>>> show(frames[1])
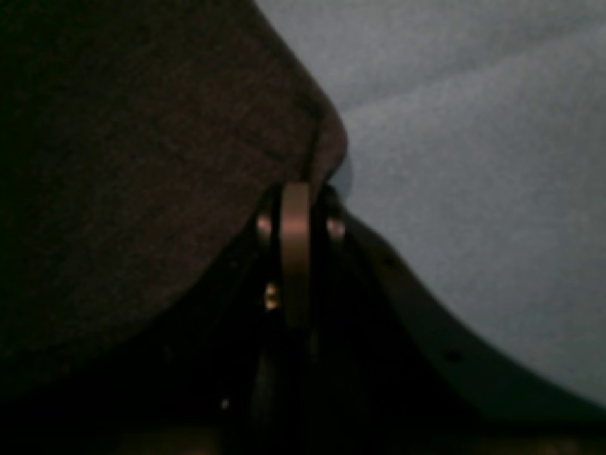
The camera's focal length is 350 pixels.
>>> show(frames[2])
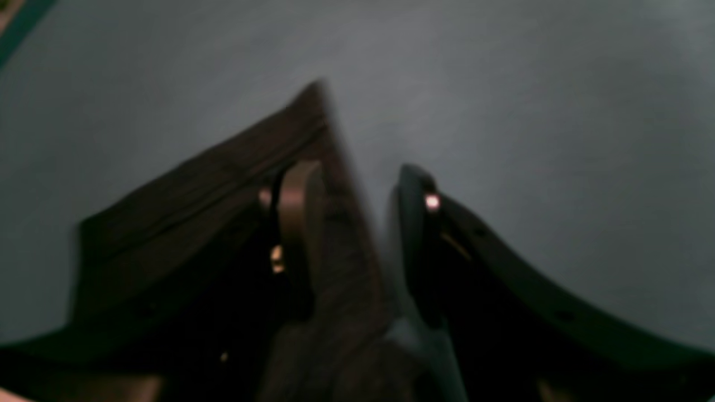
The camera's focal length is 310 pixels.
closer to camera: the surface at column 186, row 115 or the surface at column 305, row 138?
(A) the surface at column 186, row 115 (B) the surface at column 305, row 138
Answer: B
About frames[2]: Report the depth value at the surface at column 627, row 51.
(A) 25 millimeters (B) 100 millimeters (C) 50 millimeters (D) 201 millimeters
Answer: B
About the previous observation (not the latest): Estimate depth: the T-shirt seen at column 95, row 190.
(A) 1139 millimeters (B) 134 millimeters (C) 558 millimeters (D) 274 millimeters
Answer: B
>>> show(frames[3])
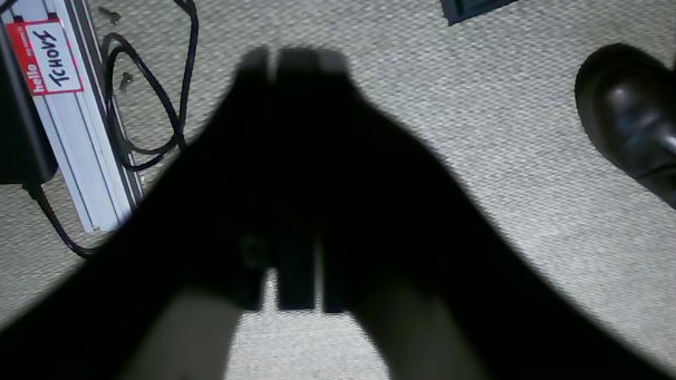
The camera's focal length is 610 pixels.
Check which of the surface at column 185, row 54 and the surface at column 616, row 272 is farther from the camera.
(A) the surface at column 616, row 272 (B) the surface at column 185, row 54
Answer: A
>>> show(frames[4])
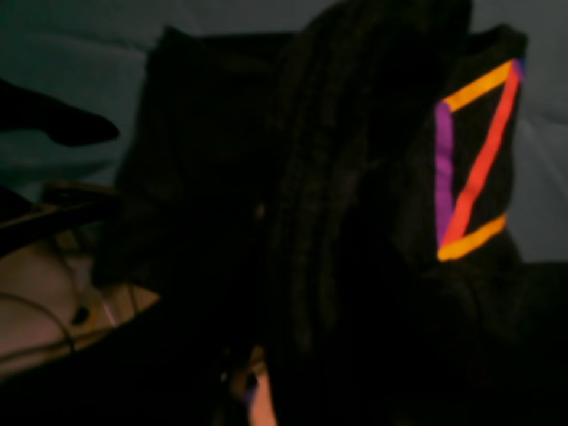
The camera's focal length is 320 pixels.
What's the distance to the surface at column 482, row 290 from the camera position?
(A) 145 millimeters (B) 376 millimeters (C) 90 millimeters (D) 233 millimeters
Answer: A
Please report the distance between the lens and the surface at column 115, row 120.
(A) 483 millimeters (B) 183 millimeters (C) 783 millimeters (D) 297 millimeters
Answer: D
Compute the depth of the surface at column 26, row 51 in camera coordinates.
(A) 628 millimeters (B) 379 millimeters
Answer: B
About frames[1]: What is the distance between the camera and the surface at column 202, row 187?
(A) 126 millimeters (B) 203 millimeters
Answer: A
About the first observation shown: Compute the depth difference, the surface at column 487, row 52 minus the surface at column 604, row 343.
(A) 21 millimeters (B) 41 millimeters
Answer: A
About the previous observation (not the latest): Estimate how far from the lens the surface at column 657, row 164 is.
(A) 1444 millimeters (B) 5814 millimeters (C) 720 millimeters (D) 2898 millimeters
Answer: C
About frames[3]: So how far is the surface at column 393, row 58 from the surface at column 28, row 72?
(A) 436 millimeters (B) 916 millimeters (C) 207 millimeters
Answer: A
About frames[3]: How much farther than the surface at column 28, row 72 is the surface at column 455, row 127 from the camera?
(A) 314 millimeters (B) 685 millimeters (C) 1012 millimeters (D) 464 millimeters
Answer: A
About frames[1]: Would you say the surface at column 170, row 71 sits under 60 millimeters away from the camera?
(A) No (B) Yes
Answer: A
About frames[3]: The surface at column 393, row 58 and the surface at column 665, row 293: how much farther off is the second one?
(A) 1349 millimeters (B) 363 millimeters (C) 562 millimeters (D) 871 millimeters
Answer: B
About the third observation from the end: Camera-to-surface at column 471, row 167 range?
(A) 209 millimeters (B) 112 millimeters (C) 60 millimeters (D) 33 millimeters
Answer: B
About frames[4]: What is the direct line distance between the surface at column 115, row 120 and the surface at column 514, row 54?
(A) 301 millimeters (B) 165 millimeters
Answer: A
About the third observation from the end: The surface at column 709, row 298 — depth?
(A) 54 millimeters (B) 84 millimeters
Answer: B
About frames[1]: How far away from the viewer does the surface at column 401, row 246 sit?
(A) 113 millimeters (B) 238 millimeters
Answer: A
